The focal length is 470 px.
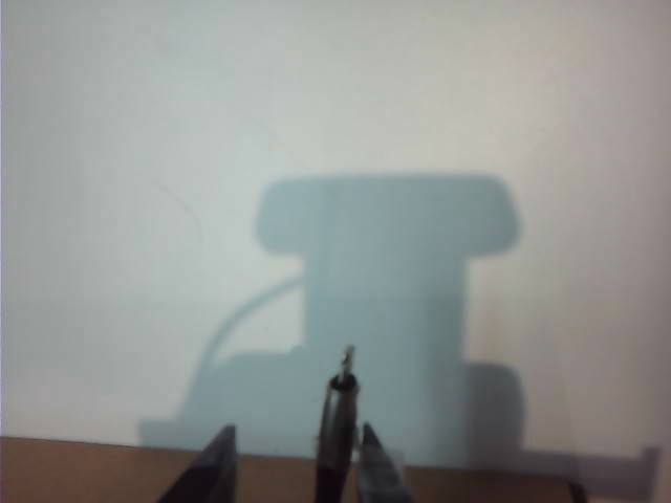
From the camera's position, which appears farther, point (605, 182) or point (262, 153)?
point (262, 153)

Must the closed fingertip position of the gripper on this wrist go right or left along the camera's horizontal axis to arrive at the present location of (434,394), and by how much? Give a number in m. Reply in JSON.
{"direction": "right", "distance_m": 0.040}

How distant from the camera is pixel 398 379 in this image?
16.8cm

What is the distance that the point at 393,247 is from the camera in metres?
0.16

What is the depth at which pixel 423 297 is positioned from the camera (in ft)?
0.52

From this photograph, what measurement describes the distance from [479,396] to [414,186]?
0.07 meters

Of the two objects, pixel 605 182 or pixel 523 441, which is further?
pixel 523 441

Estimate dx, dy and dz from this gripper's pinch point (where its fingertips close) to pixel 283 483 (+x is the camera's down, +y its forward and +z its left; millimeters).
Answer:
(43, 74, 12)

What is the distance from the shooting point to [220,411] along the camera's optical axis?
0.620ft

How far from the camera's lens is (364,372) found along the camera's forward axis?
170 millimetres

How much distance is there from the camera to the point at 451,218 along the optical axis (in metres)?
0.15

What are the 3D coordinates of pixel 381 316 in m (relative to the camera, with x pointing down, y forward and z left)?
(0.022, 0.165, -0.013)

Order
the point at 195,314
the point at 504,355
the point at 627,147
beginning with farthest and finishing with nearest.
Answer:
the point at 195,314 → the point at 504,355 → the point at 627,147

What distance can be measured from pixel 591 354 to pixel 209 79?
0.15 meters

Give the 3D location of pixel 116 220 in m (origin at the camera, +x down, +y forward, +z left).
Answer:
(-0.012, 0.183, 0.087)

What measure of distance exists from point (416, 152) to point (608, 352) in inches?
3.39

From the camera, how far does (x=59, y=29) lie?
0.567 feet

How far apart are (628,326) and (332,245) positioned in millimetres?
95

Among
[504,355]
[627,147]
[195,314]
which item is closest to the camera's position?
[627,147]

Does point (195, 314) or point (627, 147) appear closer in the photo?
point (627, 147)

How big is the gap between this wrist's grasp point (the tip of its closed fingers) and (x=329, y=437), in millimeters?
10

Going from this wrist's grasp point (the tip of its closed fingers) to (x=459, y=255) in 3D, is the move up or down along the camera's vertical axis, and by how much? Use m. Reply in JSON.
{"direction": "up", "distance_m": 0.037}

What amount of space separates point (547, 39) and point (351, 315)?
0.343 feet

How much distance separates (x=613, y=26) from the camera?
5.17 inches

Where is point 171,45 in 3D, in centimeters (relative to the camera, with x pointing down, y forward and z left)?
(-7.1, 16.4, 5.9)

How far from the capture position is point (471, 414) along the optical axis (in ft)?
0.54

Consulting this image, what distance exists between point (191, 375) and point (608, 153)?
16.5 cm
